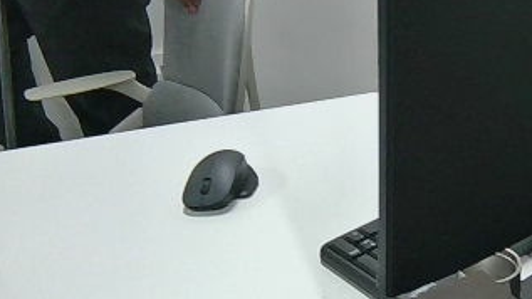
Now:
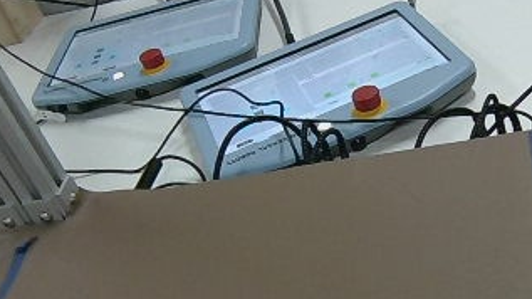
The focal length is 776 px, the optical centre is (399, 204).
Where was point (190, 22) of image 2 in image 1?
out of view
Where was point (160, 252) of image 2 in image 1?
out of view
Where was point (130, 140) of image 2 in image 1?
out of view
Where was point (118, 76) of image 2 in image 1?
out of view
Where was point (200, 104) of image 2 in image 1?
out of view
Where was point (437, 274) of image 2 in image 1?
out of view
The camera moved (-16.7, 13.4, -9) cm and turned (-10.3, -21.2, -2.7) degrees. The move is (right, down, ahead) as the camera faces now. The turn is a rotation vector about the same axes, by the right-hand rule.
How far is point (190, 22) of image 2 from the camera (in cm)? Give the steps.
In image 1: out of view, so can't triangulate
Depth by eye: about 106.5 cm
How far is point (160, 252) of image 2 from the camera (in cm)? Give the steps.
In image 1: out of view, so can't triangulate
Depth by eye: about 56.5 cm
